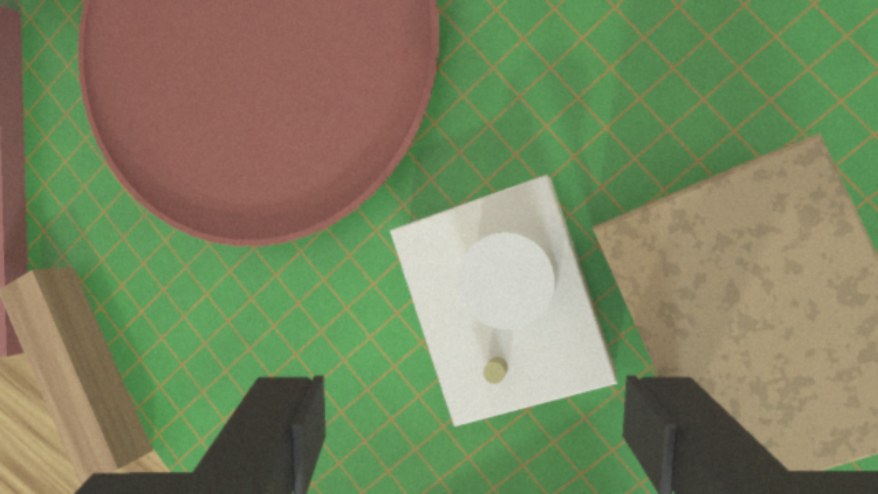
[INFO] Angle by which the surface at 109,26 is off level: 21°
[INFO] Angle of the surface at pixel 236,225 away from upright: 66°
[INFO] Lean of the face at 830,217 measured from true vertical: 90°
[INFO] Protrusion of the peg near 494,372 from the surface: 7 mm
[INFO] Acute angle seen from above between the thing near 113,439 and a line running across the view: 64°
